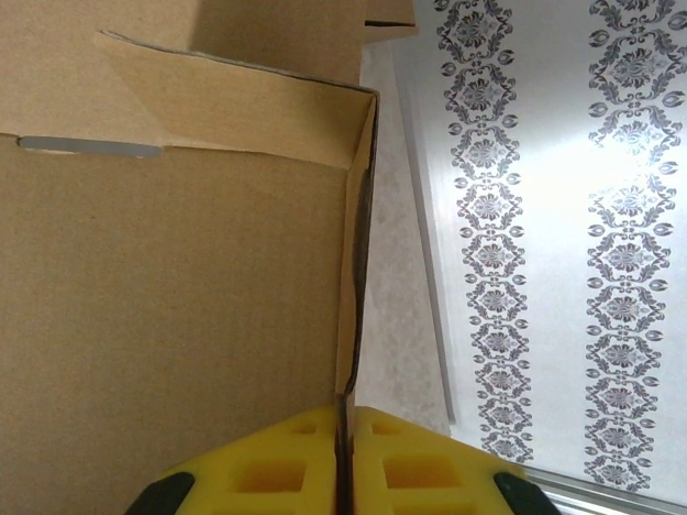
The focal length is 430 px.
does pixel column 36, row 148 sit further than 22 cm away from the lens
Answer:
No.
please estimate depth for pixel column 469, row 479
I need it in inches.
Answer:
2.4 in.
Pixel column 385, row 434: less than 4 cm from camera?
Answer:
No.
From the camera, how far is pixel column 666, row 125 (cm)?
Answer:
37.3 cm.
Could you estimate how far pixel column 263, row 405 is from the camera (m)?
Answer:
0.115 m.
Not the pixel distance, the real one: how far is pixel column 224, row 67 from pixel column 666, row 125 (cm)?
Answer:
42.1 cm.
